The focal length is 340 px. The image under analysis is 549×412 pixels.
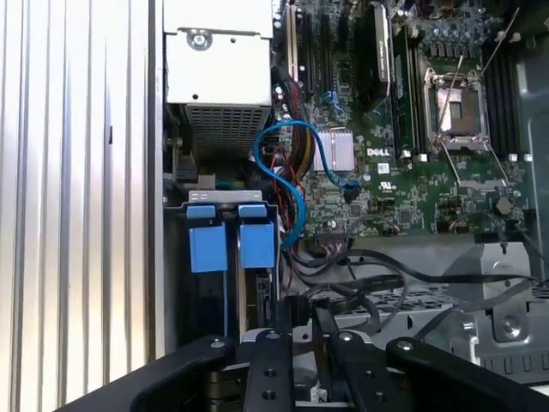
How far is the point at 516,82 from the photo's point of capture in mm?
406

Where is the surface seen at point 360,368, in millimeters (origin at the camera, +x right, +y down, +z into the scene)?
(23, 41, 88)

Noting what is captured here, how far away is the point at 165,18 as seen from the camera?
0.647ft

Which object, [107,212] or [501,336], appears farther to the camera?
[107,212]

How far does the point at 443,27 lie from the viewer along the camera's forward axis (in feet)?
1.289

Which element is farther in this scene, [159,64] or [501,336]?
[501,336]

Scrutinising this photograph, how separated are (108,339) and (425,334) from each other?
28.3 cm

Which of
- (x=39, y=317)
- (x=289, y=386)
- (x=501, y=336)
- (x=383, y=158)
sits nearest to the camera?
(x=289, y=386)

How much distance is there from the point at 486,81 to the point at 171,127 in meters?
0.382

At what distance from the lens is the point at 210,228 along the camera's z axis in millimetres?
200

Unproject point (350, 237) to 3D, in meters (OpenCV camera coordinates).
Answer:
(0.080, 0.028, 0.357)

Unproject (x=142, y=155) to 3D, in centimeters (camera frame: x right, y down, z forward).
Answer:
(-13.5, -5.6, 34.8)

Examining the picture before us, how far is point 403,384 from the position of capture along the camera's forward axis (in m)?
0.093

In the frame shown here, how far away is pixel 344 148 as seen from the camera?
0.357 m

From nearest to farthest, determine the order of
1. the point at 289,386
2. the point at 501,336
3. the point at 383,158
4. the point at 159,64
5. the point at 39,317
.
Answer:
1. the point at 289,386
2. the point at 159,64
3. the point at 501,336
4. the point at 39,317
5. the point at 383,158

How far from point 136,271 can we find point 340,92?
28.3 centimetres

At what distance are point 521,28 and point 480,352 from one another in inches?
14.39

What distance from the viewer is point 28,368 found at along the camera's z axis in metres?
0.306

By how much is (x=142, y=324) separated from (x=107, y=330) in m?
0.032

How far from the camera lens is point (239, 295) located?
20.9 cm

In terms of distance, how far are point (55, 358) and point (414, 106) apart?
0.442 metres

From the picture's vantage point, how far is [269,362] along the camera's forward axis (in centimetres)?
9.2

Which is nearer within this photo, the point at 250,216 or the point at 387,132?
the point at 250,216
